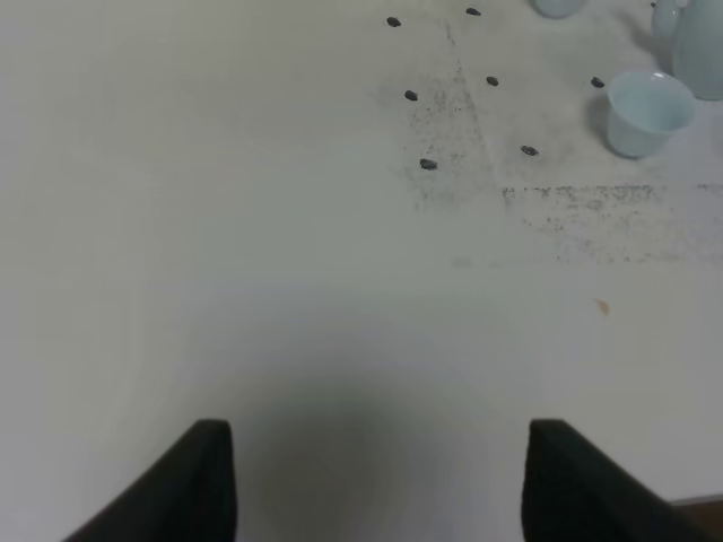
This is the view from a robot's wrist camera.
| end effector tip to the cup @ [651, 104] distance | 38.8 centimetres. |
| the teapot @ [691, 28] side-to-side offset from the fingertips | Right 21.5 centimetres. |
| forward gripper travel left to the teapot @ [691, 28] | 38.6 centimetres. |
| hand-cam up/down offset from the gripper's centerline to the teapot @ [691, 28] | Up 4.6 centimetres. |
